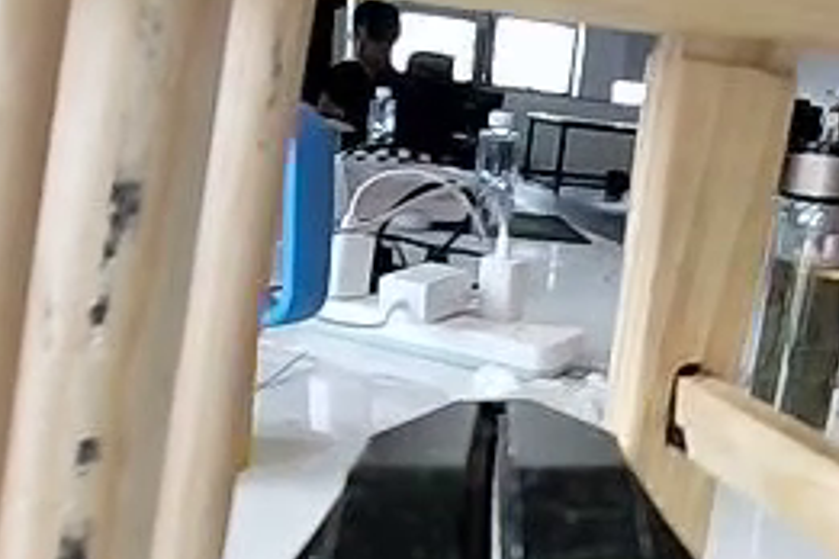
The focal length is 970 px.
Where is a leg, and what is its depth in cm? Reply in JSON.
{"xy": [708, 149], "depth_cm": 25.5}
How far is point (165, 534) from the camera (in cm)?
11.9
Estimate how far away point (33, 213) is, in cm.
11.0
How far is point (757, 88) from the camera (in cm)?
24.9
